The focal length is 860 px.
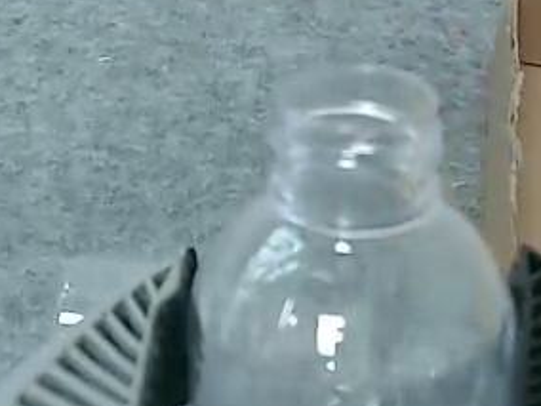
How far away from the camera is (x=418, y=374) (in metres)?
0.11

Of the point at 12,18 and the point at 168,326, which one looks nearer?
the point at 168,326

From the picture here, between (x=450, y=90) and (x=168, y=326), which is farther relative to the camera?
(x=450, y=90)

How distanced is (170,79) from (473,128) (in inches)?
5.36

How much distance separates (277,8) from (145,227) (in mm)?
151

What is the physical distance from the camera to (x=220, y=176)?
0.34 metres

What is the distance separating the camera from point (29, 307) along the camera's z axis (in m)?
0.29

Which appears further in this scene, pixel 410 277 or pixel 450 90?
pixel 450 90

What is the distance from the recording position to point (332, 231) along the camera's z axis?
11.0cm

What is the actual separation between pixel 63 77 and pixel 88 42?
24 millimetres

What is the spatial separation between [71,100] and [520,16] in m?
0.21

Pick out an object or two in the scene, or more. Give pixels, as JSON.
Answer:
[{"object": "uncapped bottle", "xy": [355, 159]}]

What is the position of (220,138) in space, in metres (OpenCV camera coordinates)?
(-0.021, -0.027, 0.360)

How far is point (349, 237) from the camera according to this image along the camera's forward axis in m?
0.11

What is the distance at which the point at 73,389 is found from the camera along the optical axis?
0.10 m

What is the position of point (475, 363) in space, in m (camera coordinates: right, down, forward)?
(0.026, 0.020, 0.110)

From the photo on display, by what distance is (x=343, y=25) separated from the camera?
0.41 metres

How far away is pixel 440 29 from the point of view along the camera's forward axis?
42.0 cm
